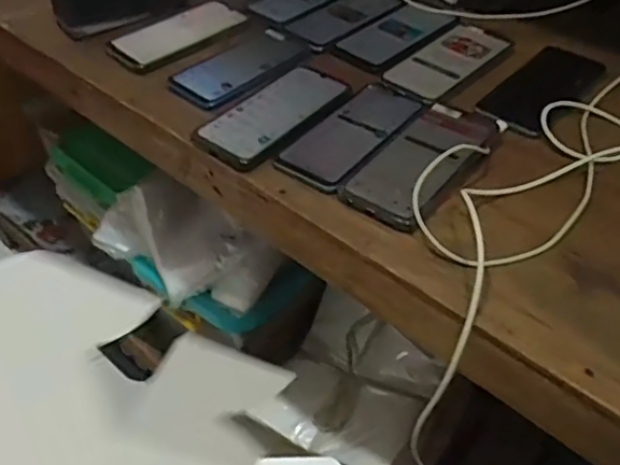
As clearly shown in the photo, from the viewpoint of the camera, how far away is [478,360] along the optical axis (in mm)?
467

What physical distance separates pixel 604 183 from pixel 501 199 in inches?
3.98

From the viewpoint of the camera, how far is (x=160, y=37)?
749 millimetres

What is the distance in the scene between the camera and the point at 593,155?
58.2 cm

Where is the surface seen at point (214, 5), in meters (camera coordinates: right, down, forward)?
(-0.121, -0.287, 0.786)

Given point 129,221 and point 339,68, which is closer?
point 339,68

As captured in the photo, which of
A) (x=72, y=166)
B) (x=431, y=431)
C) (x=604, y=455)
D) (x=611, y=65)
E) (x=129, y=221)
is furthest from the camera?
(x=72, y=166)

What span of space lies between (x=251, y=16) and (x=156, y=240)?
36.9cm

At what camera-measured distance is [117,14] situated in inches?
29.37

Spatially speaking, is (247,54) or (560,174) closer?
(560,174)

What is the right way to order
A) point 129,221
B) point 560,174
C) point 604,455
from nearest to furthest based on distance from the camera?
point 604,455 → point 560,174 → point 129,221

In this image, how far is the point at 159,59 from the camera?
0.720m

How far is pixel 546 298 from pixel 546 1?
1.455ft

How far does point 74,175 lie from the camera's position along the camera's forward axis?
3.870ft

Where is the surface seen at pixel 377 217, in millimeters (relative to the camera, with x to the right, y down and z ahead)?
(57, -12, 525)

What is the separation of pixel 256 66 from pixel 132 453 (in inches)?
20.04

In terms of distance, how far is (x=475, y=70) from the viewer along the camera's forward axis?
67.1 centimetres

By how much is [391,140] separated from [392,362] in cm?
40.2

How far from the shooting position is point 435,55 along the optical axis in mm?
689

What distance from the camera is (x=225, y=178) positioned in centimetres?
60.2

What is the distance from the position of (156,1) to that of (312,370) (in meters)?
0.563

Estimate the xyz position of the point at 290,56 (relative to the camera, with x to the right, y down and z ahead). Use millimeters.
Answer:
(-22, -198, 697)

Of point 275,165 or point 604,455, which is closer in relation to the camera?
point 604,455
